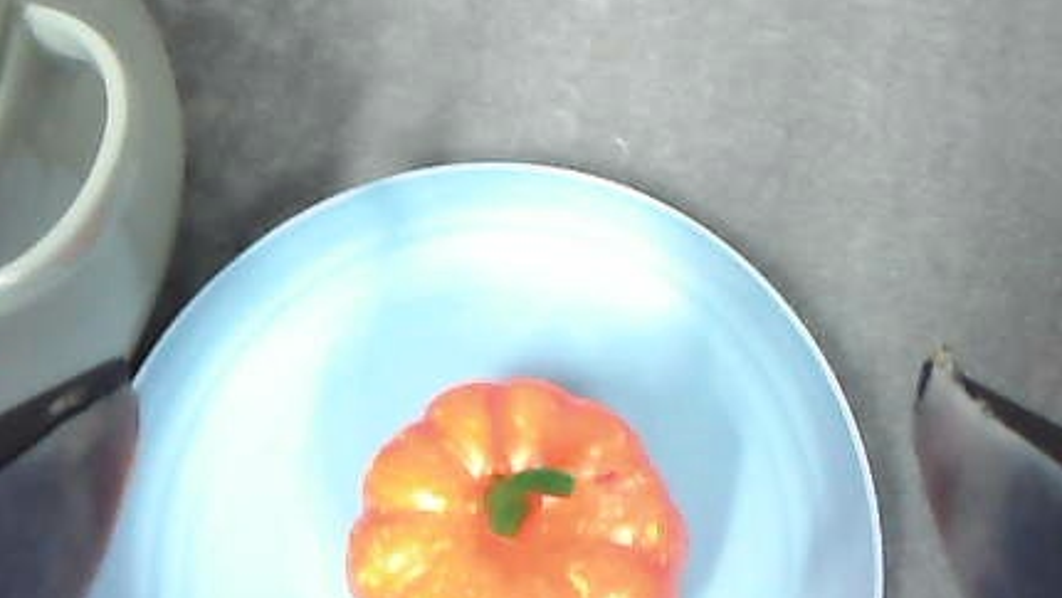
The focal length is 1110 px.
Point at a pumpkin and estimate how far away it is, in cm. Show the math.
Pixel: (519, 534)
Opposite edges: (349, 562), (683, 523)
Span in pixels = √((683 − 349)² + (562 − 523)²) = 336 px
Real span ≈ 7.5 cm
Distance from the camera = focal length × real span ÷ span in pixels = 1110 × 7.5 ÷ 336 = 24.8 cm
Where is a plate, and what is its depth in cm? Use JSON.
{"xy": [421, 282], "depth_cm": 32.3}
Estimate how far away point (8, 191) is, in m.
0.231
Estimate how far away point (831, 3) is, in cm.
35.5
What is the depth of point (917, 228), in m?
0.322
